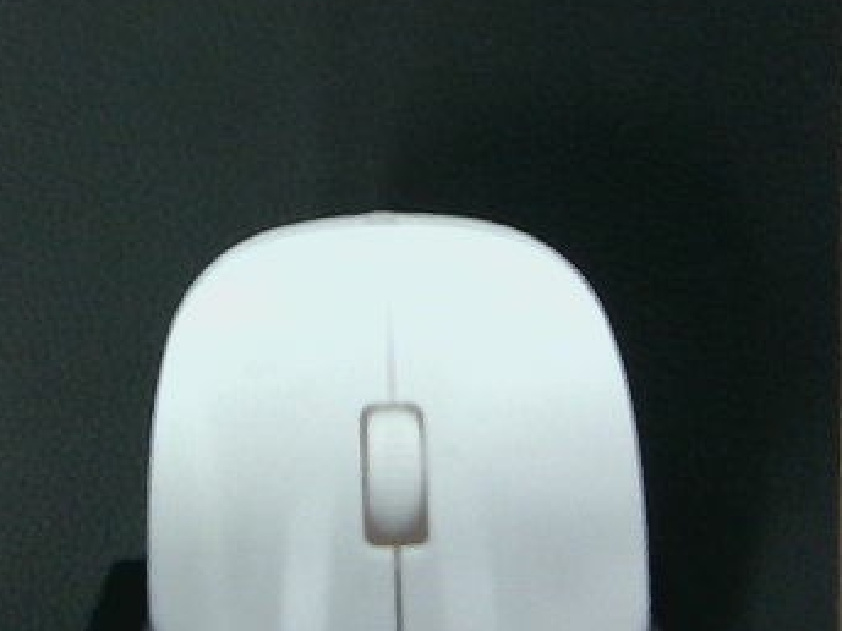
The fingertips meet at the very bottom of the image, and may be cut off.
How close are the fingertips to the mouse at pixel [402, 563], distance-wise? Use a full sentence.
Measured at the fingertips, my distance to the mouse at pixel [402, 563] is 0.036 meters.

